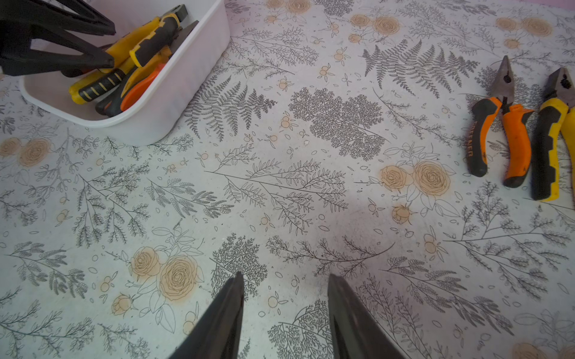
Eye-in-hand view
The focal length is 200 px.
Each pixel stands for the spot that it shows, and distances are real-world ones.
Euclidean distance the point at (x=384, y=305) to the point at (x=354, y=217): 7.8 cm.
the point at (x=293, y=285) z-depth: 19.7 cm.
the point at (x=126, y=256) camera distance: 21.4 cm.
farther item, the point at (x=204, y=64) vs the point at (x=272, y=322): The point at (x=204, y=64).
nearer of the point at (x=384, y=305) and the point at (x=381, y=210): The point at (x=384, y=305).
the point at (x=293, y=285) ↔ the point at (x=204, y=64) distance: 27.4 cm.
depth to the point at (x=354, y=217): 21.6 cm.
